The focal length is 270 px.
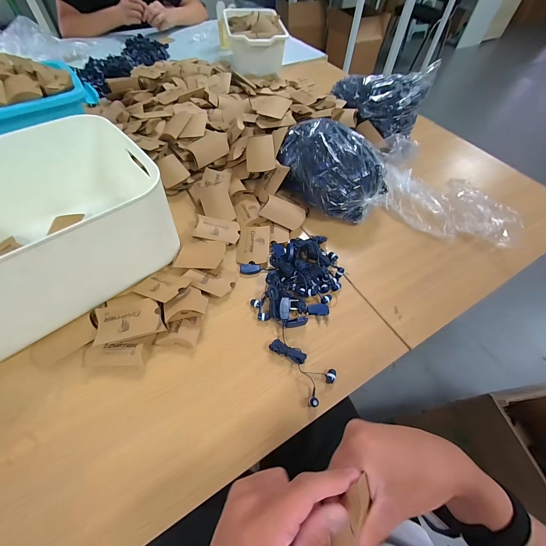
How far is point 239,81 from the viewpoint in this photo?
0.859 meters

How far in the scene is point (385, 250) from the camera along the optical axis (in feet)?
1.675

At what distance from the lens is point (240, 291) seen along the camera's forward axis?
0.452 metres

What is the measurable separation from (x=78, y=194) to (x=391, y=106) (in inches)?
28.37

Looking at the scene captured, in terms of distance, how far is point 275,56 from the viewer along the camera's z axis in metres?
0.903

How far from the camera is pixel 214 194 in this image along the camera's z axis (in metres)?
0.547

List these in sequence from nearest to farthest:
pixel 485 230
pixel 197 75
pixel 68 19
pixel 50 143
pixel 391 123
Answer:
pixel 50 143 → pixel 485 230 → pixel 391 123 → pixel 197 75 → pixel 68 19

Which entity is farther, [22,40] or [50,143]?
[22,40]

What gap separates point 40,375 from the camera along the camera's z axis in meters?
0.362

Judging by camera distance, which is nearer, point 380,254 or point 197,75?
point 380,254

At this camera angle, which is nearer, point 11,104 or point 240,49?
point 11,104

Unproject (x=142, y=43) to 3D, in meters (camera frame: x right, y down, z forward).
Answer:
(-0.505, -0.889, 1.034)

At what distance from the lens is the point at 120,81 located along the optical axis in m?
0.791

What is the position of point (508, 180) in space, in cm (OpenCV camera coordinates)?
(66.9, -26.2, 75.9)

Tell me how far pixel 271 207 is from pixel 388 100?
0.408 meters

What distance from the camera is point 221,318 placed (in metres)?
0.418

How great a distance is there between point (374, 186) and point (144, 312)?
44.3cm

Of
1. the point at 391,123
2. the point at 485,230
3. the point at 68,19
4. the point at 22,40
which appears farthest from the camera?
the point at 68,19

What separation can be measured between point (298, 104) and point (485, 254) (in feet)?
1.715

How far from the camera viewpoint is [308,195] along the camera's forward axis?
1.766 ft

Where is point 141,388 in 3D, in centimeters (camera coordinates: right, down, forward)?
(-17.8, 15.7, 36.2)

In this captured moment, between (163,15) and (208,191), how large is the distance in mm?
1191

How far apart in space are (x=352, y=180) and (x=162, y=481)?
0.520 meters
